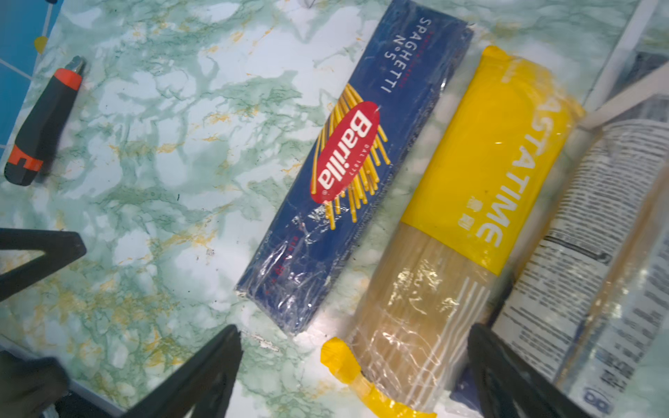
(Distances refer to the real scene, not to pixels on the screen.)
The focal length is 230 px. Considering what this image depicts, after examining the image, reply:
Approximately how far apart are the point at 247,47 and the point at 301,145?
0.437 feet

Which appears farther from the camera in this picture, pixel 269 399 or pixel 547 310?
pixel 269 399

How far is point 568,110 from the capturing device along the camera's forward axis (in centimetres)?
17.4

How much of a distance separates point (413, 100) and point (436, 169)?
0.05 meters

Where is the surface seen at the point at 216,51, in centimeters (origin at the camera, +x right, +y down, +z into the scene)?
(-15.7, -16.3, 27.4)

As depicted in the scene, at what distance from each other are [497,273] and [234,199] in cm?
23.8

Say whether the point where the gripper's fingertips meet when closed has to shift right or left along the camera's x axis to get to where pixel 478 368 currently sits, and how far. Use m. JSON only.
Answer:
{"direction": "right", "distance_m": 0.045}

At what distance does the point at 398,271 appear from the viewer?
0.17 m

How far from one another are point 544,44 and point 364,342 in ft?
0.90

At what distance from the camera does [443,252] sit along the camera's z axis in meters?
0.17

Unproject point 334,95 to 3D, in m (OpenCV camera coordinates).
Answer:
(-0.016, -0.100, 0.236)

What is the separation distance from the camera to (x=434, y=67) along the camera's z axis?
0.604ft

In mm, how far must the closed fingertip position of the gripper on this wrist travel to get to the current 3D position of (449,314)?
95

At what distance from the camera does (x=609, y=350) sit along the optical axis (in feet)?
0.46

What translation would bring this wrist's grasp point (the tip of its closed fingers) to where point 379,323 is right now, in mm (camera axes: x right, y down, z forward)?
(21, 30, 72)

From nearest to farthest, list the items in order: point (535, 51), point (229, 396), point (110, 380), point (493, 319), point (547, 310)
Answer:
point (229, 396) → point (547, 310) → point (493, 319) → point (535, 51) → point (110, 380)

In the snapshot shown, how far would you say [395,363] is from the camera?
0.16 metres

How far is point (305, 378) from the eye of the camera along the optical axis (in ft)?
0.67

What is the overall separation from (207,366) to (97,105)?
38.8 centimetres

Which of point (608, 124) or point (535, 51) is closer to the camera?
point (608, 124)

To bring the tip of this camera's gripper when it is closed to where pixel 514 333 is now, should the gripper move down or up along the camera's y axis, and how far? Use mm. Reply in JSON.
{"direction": "down", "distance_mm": 32}

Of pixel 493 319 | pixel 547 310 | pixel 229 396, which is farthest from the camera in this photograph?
pixel 493 319

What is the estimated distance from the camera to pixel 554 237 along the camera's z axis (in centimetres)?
16.2

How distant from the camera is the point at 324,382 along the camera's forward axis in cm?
20.0

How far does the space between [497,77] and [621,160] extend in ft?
0.31

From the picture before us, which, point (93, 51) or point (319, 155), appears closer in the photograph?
point (319, 155)

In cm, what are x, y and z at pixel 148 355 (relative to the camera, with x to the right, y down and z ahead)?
(-20.2, 14.3, 23.4)
